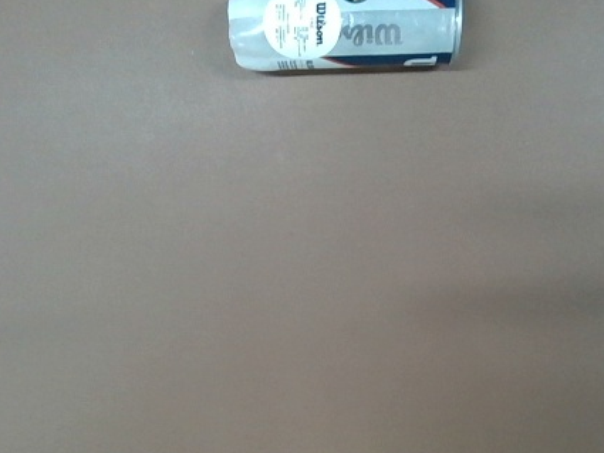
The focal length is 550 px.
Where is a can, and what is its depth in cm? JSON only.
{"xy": [338, 24], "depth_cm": 49.0}
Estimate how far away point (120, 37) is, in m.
0.571
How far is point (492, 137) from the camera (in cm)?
58.1
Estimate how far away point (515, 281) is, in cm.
62.1
